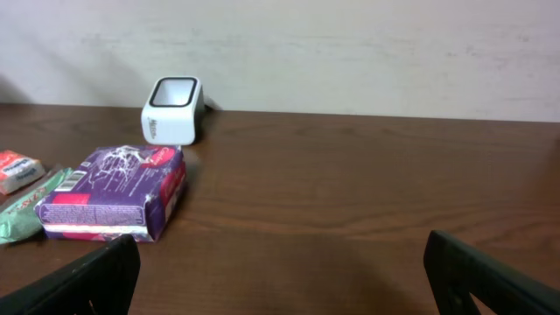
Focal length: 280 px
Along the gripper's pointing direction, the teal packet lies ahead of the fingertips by 0.155m.
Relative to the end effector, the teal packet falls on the left.
